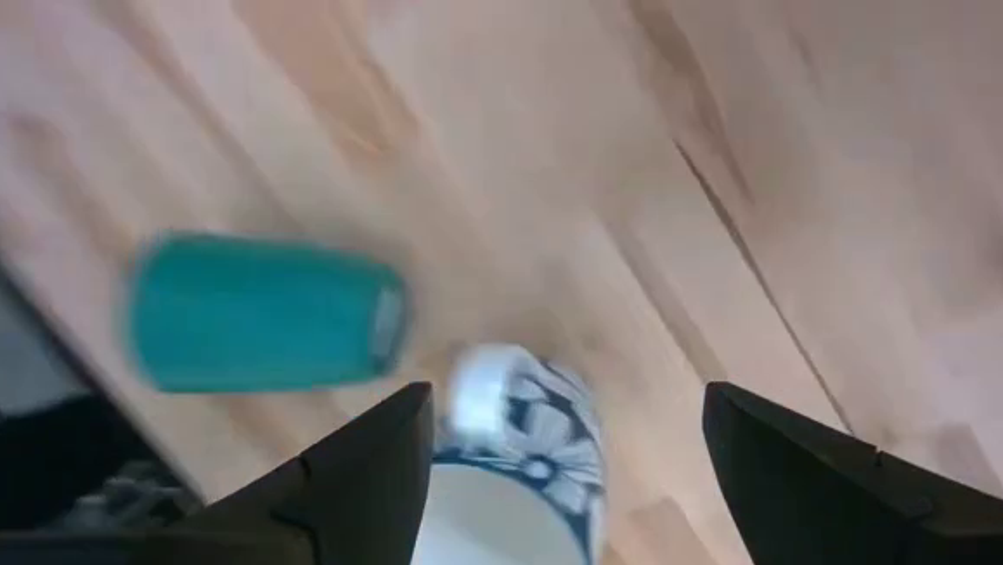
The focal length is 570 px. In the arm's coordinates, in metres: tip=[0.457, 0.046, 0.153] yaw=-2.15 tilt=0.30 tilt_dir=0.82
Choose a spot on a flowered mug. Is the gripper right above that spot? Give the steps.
Flowered mug: pixel (508, 468)
Going straight down, the gripper lands at: (657, 250)
Error right in the image: about -0.035 m
Error up in the image: about -0.055 m
Image right, in the arm's axes = (cos(yaw), sin(yaw)) = (cos(-2.15), sin(-2.15)) = (-0.547, -0.837)
Image up, in the arm's axes = (-sin(yaw), cos(yaw)) = (0.837, -0.547)
Move = error right * image right + error up * image up = -0.035 * (-0.547, -0.837) + (-0.055) * (0.837, -0.547) = (-0.027, 0.059) m
Goal = tip + move = (0.457, 0.046) + (-0.027, 0.059) = (0.430, 0.105) m
Length of the move = sqrt((-0.027)^2 + 0.059^2) = 0.065 m
Lined up (within 0.02 m)? 0.065 >= 0.02, so no
